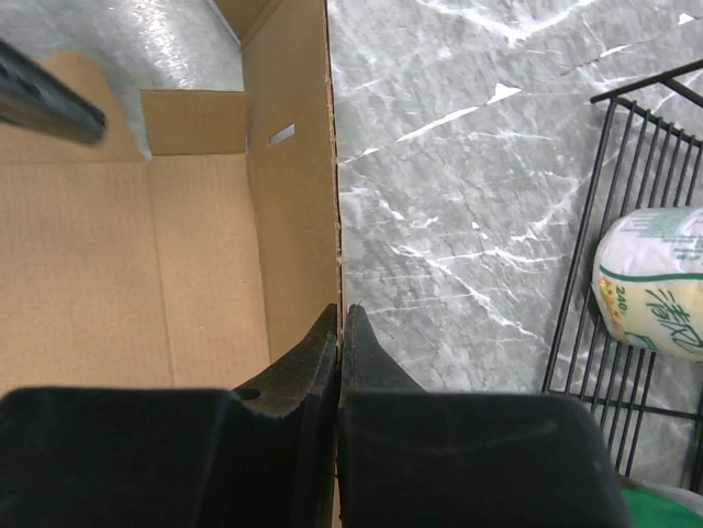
<question>Looking at this photo, what's the depth of the surface at 368,125?</question>
<answer>25.1 cm</answer>
<question>Depth reading at the surface at 631,155?</question>
<answer>32.9 cm</answer>
<question>Camera-to-surface at 477,186 range?</question>
<answer>28.1 cm</answer>
<question>Which has the lower depth value, the surface at 473,233 or the surface at 186,24?</question>
<answer>The surface at 186,24</answer>
<question>For this image, determine the depth of the surface at 127,20.</question>
<answer>20.4 cm</answer>
